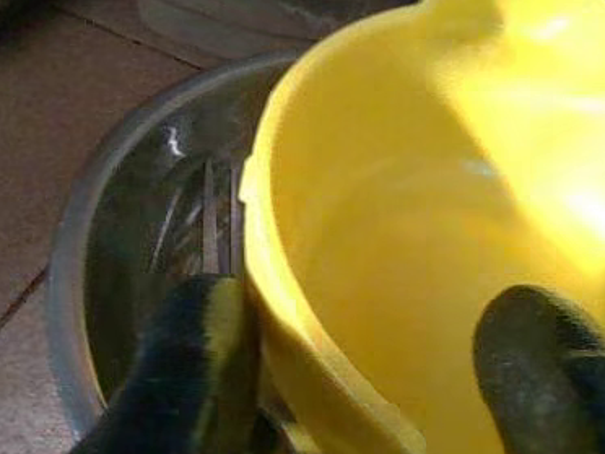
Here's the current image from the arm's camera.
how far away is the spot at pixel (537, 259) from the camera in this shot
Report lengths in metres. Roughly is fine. 0.17
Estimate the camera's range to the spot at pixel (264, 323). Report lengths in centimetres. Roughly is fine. 10
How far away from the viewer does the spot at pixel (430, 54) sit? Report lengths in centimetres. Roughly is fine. 16
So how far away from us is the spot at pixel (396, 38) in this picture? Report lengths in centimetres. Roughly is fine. 15
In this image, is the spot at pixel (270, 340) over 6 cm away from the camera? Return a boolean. true
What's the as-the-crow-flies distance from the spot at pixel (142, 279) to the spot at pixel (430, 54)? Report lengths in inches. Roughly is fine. 3
